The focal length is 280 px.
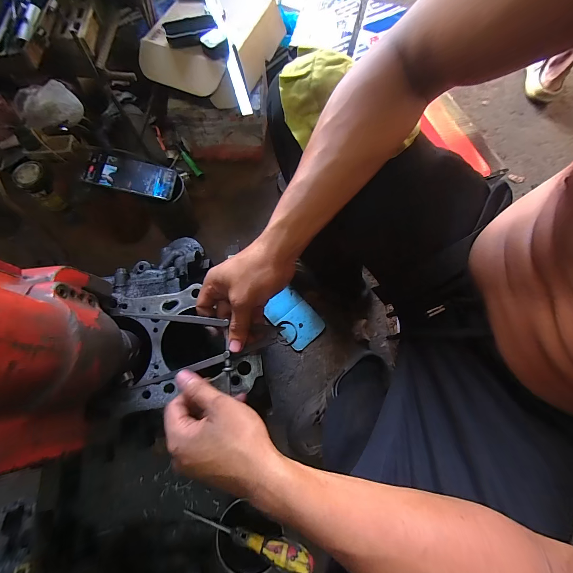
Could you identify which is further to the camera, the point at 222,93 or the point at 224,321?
the point at 222,93

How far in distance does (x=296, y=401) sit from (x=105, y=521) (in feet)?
1.467

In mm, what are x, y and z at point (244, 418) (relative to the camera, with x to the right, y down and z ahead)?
(-38, 119, 254)

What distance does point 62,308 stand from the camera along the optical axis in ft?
0.755

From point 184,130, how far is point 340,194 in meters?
0.578

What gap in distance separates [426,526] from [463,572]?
1.13 inches

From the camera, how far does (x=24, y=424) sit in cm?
20.6

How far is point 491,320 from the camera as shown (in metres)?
0.305

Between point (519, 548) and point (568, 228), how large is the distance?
24.4 cm

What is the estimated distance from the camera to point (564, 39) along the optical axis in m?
0.176

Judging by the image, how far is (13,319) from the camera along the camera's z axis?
0.175m

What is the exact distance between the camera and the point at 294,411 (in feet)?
2.051

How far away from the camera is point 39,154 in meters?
0.590

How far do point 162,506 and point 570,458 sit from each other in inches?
27.07

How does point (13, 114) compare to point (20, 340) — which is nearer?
point (20, 340)

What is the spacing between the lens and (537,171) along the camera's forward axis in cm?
82.6

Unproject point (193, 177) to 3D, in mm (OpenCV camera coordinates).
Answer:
(-256, -299, 764)

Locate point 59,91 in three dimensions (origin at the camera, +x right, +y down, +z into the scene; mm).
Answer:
(-529, -455, 647)

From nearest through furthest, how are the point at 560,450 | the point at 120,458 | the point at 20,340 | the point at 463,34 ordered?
the point at 20,340
the point at 463,34
the point at 560,450
the point at 120,458

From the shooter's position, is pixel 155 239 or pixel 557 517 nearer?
pixel 557 517

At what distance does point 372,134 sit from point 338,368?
50.9cm

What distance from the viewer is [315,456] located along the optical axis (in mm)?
568

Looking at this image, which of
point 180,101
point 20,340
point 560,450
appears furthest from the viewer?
point 180,101
